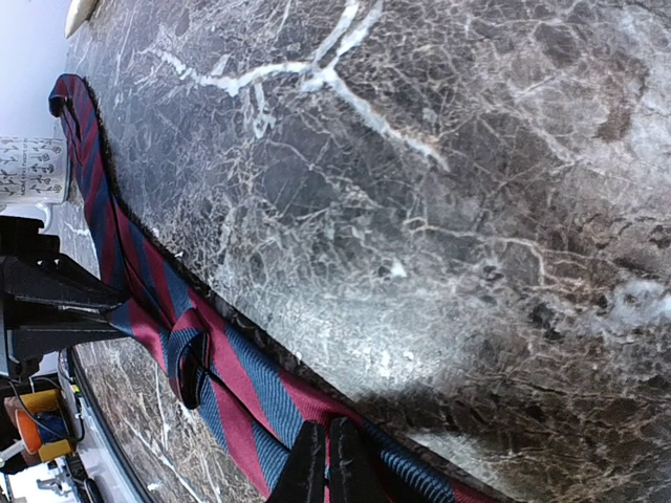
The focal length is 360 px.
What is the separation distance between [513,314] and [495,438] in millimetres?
30

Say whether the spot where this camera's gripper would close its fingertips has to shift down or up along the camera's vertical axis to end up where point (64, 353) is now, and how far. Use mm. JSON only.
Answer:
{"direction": "down", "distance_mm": 110}

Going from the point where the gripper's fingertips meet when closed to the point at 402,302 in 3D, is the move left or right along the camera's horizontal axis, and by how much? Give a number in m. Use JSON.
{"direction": "right", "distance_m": 0.018}

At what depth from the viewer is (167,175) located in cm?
16.1

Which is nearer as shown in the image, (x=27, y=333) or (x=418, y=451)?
(x=418, y=451)

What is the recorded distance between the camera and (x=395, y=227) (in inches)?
3.27

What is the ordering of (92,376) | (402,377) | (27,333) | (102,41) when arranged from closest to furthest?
(402,377), (27,333), (102,41), (92,376)

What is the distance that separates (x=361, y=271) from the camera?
0.296 ft

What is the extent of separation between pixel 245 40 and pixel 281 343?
0.110 metres

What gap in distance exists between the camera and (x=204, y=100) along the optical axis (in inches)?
5.37

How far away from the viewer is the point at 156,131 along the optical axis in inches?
6.71

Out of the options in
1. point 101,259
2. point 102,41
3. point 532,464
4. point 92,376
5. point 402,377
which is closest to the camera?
point 532,464

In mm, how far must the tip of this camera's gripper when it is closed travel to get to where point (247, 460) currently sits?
47

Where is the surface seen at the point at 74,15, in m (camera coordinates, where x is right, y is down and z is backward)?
(-0.333, -0.315, -0.323)

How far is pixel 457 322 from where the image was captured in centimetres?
7.4

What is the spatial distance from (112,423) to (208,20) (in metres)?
0.379

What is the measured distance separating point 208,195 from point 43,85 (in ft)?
2.314

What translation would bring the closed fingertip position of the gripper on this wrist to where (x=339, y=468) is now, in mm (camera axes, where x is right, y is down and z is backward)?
(3, -5, 26)

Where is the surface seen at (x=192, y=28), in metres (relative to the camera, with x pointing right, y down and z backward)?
(-0.066, -0.111, -0.146)

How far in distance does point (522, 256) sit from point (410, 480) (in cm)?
6.2

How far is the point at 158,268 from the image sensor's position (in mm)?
162

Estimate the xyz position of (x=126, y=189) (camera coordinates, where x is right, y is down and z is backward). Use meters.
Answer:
(-0.129, -0.041, -0.206)

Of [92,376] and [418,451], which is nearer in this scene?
[418,451]

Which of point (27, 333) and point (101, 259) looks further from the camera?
point (101, 259)

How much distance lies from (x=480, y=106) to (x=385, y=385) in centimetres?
7.0

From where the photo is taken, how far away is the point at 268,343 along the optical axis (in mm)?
116

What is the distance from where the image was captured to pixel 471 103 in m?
0.068
